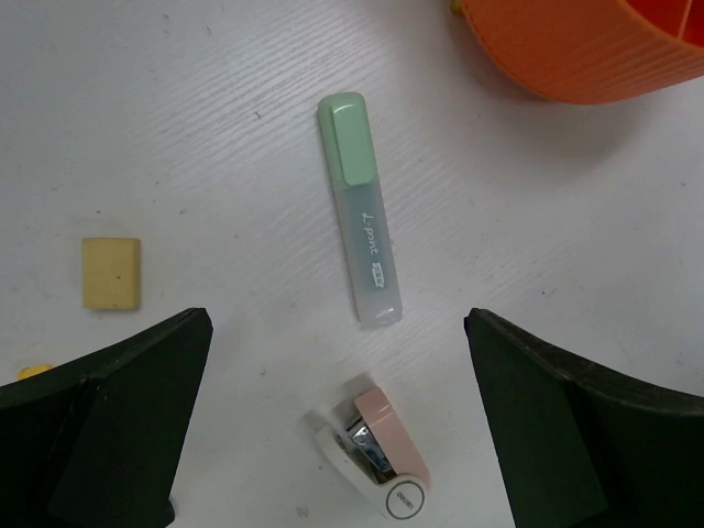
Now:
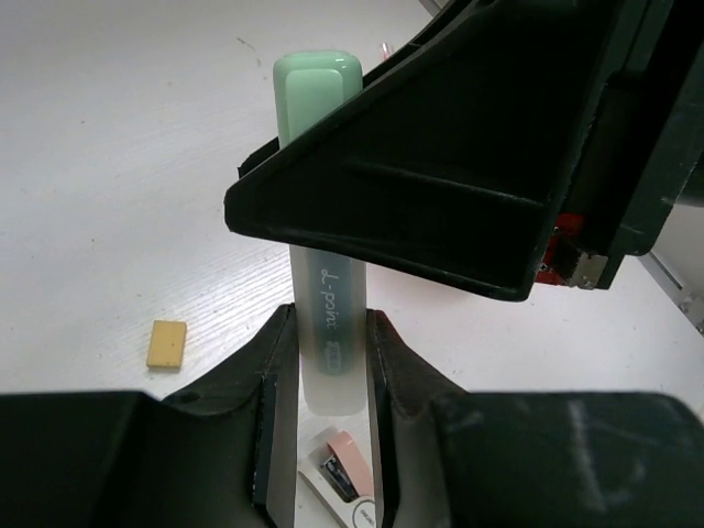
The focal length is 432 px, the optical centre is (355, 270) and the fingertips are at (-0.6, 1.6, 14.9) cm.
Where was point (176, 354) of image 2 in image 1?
[126, 291]
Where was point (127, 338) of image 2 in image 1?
[49, 262]
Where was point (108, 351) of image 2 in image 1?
[24, 282]
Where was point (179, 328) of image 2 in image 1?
[125, 251]
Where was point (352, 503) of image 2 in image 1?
[386, 485]
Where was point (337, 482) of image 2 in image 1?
[367, 455]
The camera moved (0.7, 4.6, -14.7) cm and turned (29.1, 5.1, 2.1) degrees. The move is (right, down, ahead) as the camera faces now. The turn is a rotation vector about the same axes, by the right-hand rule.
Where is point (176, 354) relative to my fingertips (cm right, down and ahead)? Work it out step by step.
Same point in image 1: (126, 291)
Lens distortion: small
Corrected for the turn = (126, 291) rotated by (-29.1, -5.1, -2.1) degrees = (29, 561)
Shift in y = 561 - 354 = 207 px
Pixels from centre = 561 - 270 = 291 px
Depth = (focal length · move down - pixels from centre · move ahead) / shift = (432 · 4.6 - 291 · (-14.7)) / 207 = (1987.2 - (-4277.7)) / 207 = 6264.9 / 207 = 30.3 cm
Right of the camera = (x - centre x) · depth / focal length = (176 - 355) · 30.3 / 432 = -12.6 cm
Down from the camera = (y - centre y) · depth / focal length = (354 - 270) · 30.3 / 432 = 5.9 cm
From the fingertips = (right, down, depth) - fingertips = (-12.6, 5.9, 30.3) - (-0.6, 1.6, 14.9) = (-12.0, 4.3, 15.4) cm
Would the fingertips close on that exact spot? no
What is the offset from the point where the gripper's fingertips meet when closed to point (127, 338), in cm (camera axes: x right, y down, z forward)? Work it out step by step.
Same point in image 1: (49, 262)
Lens distortion: small
Corrected for the turn = (49, 262) rotated by (-29.1, -5.1, -2.1) degrees = (-61, 525)
Shift in x = -61 - 127 = -188 px
Pixels from centre = -61 - 355 = -416 px
Depth = (focal length · move right - pixels from centre · move ahead) / shift = (432 · 0.7 - (-416) · (-14.7)) / (-188) = (302.4 - 6115.2) / (-188) = -5812.8 / (-188) = 30.9 cm
Right of the camera = (x - centre x) · depth / focal length = (127 - 355) · 30.9 / 432 = -16.3 cm
Down from the camera = (y - centre y) · depth / focal length = (338 - 270) · 30.9 / 432 = 4.9 cm
From the fingertips = (right, down, depth) - fingertips = (-16.3, 4.9, 30.9) - (-0.6, 1.6, 14.9) = (-15.7, 3.3, 16.0) cm
Would the fingertips close on that exact spot? no
